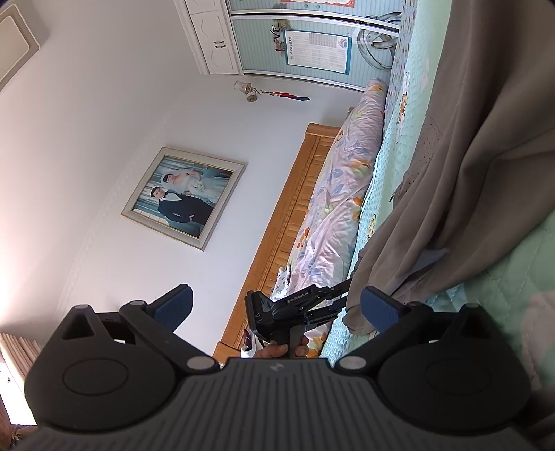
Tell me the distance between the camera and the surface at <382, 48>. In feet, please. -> 5.7 feet
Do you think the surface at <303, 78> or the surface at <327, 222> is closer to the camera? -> The surface at <327, 222>
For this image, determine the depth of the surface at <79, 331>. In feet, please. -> 0.2 feet
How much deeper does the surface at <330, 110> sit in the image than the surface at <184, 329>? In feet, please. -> 2.0 feet
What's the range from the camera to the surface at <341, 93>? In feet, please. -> 7.4 feet
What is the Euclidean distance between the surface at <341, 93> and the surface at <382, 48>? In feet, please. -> 2.1 feet
